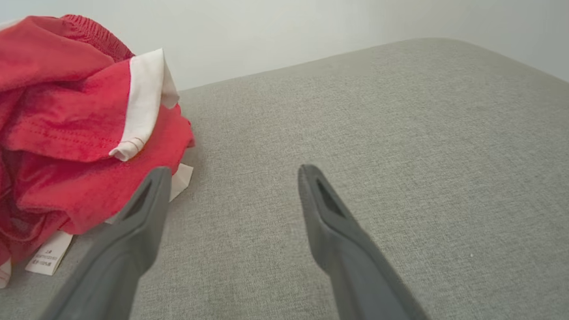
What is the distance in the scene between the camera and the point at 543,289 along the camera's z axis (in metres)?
0.171

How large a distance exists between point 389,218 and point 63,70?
230 mm

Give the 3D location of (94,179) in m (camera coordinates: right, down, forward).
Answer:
(-0.119, 0.012, 0.187)

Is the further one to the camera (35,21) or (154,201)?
(35,21)

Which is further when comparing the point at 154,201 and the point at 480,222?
the point at 480,222

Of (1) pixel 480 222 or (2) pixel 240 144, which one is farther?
(2) pixel 240 144

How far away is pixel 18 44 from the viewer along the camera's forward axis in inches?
6.91

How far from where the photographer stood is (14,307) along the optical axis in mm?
182

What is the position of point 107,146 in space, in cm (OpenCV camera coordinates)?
(-11.1, -0.8, 18.8)

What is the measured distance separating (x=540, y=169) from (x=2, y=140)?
0.351 m

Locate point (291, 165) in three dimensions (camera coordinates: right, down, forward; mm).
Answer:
(5, 4, 260)

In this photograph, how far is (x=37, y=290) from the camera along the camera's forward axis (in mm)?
190

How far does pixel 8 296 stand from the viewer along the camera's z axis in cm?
18.8

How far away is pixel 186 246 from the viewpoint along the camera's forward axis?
207mm

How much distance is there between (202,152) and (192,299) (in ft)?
0.462

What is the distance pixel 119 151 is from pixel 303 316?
0.141m

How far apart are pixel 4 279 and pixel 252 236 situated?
172mm

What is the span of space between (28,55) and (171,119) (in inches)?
3.79

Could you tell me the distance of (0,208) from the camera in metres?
0.187

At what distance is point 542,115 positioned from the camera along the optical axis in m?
0.289

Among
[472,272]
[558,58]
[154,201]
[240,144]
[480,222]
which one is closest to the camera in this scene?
[154,201]

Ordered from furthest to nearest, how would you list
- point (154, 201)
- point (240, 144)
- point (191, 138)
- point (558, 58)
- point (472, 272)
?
point (558, 58), point (240, 144), point (191, 138), point (472, 272), point (154, 201)

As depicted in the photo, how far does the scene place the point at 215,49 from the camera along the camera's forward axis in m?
0.592
